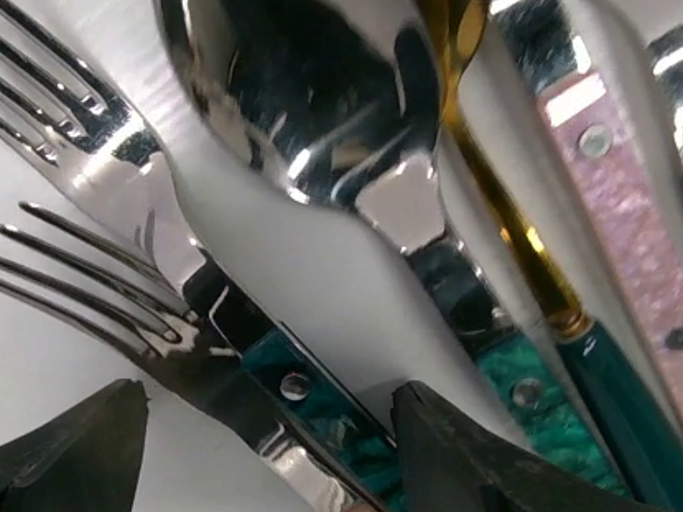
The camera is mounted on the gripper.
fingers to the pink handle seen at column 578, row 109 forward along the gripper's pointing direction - 2 centimeters
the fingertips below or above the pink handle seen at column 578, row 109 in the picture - below
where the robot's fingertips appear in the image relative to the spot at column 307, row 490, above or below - above
